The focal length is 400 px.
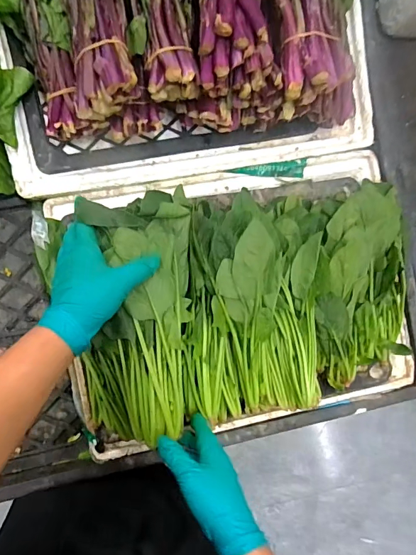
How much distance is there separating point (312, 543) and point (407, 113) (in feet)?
3.97

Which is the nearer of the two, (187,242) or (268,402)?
(187,242)

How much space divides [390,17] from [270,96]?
357mm

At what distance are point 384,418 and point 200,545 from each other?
1083 millimetres

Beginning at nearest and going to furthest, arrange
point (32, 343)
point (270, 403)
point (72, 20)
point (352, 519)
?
point (32, 343) < point (72, 20) < point (270, 403) < point (352, 519)

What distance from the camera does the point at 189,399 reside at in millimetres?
513

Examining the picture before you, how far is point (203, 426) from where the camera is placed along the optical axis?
1.559 feet

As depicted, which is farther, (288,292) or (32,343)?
(288,292)

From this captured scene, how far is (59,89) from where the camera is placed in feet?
1.60

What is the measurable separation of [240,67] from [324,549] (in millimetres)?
1351

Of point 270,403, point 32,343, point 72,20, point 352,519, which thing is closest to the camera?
point 32,343

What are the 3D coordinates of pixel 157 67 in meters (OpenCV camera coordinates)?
(-0.057, -0.233, 0.465)

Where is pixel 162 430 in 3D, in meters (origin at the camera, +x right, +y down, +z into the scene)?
(-0.053, 0.182, 0.459)

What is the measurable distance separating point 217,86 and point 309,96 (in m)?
0.13

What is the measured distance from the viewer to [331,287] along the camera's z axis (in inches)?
21.21

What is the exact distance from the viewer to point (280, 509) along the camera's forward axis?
1.25 metres

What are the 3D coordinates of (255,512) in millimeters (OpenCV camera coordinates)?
(156, 767, 1257)

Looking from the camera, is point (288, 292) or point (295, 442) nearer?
point (288, 292)

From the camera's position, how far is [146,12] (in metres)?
0.47

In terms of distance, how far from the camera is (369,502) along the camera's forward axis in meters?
1.26

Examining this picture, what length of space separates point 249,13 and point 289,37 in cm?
7.7

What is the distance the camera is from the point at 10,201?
1.867ft

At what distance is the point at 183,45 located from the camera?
463 mm
